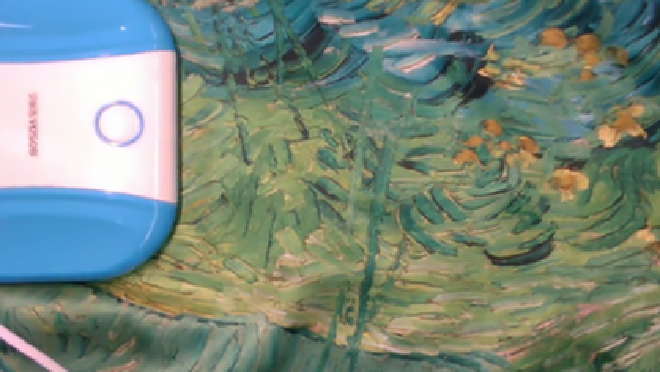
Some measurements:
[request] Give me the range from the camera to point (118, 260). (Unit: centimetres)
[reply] Estimated at 40.8 centimetres.
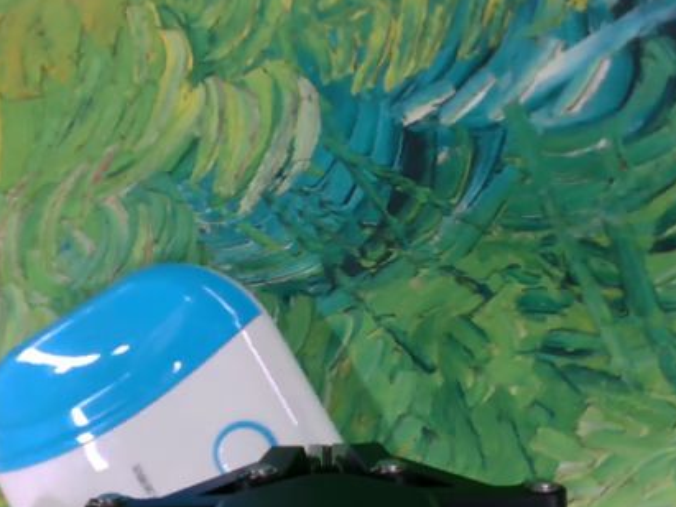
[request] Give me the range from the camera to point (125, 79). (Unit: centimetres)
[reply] Estimated at 31.5 centimetres.
